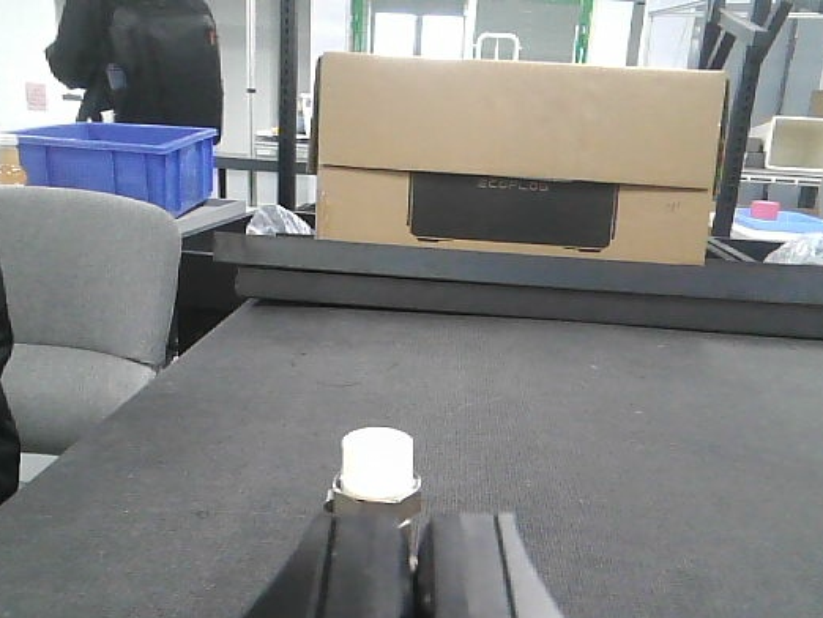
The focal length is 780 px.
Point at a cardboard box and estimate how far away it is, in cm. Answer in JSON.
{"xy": [522, 160], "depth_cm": 86.3}
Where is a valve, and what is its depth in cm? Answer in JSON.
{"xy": [379, 461], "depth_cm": 38.5}
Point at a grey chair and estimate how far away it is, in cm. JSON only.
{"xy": [79, 314], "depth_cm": 102.8}
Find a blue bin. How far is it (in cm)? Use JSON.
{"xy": [111, 160], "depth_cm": 129.8}
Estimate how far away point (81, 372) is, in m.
1.00
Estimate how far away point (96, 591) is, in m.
0.38
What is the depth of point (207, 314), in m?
1.15
